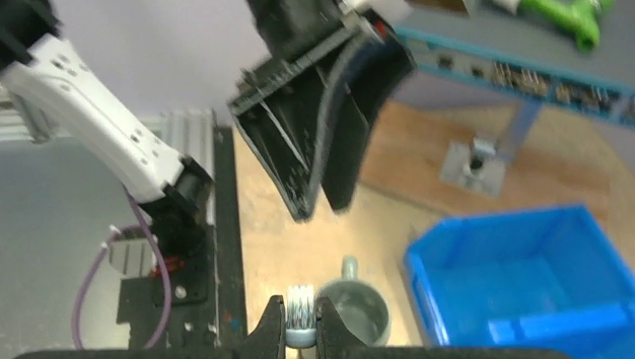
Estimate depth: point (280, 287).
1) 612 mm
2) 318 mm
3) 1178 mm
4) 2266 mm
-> 1
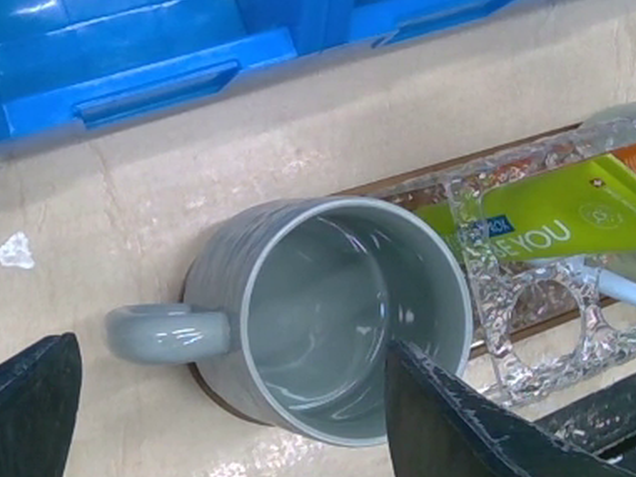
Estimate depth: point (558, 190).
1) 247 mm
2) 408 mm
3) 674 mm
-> 1
